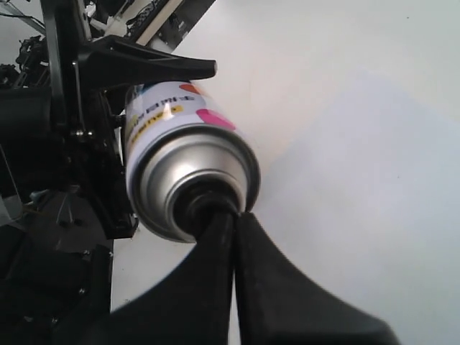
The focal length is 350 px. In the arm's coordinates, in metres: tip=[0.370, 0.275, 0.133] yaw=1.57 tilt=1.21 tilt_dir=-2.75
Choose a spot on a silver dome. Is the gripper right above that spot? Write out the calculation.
Silver dome: at (201, 198)
Spot straight below the gripper: (417, 339)
Offset right in the image ≈ -0.004 m
Offset up in the image ≈ 0.019 m
Image right, in the arm's axes = (cos(yaw), sin(yaw)) = (cos(1.57), sin(1.57)) = (0.001, 1.000)
Image up, in the arm's axes = (-sin(yaw), cos(yaw)) = (-1.000, 0.001)
Move = offset right · image right + offset up · image up = -0.004 · (0.001, 1.000) + 0.019 · (-1.000, 0.001) = (-0.019, -0.004) m
Target = tip + move = (0.370, 0.275) + (-0.019, -0.004) = (0.351, 0.271) m
Length of the move = √((-0.019)² + (-0.004)²) = 0.019 m
Lined up (within 0.02 m)? 0.019 < 0.02, so yes
